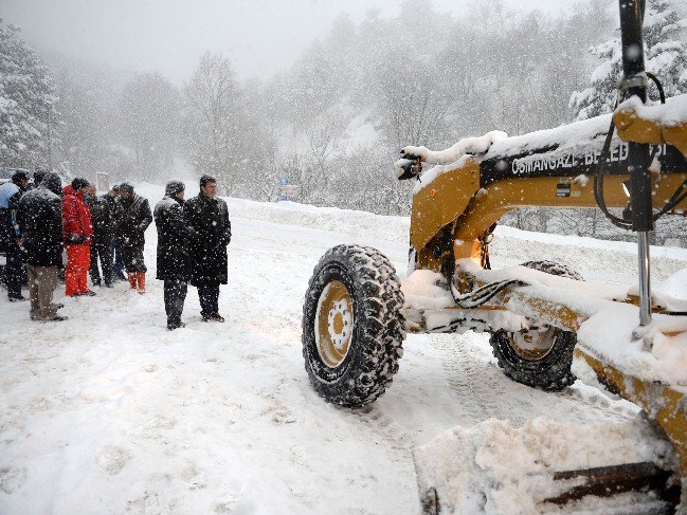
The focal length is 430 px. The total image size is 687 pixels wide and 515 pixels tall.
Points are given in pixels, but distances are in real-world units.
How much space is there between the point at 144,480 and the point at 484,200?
284 cm

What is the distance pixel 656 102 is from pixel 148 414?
3418mm

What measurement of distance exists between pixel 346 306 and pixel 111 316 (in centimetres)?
403

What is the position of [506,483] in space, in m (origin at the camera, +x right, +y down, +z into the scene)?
(0.51, 0.71, 1.37)

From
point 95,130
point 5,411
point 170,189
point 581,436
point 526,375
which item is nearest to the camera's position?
point 581,436

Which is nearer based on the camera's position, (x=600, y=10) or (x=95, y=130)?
(x=600, y=10)

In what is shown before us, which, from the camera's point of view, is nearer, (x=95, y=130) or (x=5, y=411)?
(x=5, y=411)

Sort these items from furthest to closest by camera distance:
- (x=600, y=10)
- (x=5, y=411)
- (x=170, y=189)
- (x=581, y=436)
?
(x=600, y=10)
(x=170, y=189)
(x=5, y=411)
(x=581, y=436)

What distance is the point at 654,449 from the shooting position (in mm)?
1418

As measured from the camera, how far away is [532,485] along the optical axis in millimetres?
1362

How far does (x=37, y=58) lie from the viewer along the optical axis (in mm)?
36273

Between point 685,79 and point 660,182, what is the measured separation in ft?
49.5

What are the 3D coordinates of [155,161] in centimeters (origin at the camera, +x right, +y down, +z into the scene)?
(-2408, -1231, 5498)

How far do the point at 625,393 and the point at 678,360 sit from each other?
0.24m

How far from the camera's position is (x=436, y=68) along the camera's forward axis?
116ft

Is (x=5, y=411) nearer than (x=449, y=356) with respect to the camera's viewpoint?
Yes

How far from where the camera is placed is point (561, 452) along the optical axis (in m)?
1.48

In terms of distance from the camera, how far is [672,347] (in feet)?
4.75

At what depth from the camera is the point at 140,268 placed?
7.28 metres

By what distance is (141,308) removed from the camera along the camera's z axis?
6.43m

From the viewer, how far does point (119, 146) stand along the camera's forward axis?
59.4 m

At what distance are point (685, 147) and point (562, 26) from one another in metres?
45.9

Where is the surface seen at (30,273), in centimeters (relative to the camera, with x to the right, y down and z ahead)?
(-426, 22, 584)
